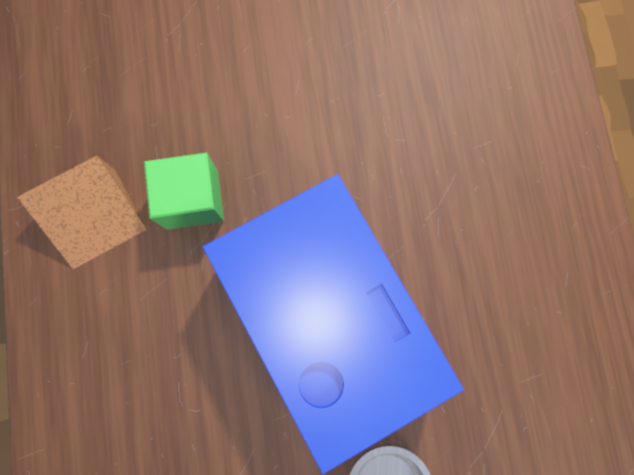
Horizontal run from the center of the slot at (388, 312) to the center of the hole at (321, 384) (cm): 6.2
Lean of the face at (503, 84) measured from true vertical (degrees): 90
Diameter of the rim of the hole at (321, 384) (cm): 2.8
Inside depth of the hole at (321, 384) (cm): 0.8
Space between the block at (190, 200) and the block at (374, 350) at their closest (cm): 2.7
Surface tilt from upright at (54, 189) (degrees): 57
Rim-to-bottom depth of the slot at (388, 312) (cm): 0.3
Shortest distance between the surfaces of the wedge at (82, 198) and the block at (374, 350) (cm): 6.6
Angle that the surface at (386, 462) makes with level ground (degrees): 0
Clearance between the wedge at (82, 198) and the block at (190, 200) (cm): 1.7
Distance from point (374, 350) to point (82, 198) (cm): 24.7
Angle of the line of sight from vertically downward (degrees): 10
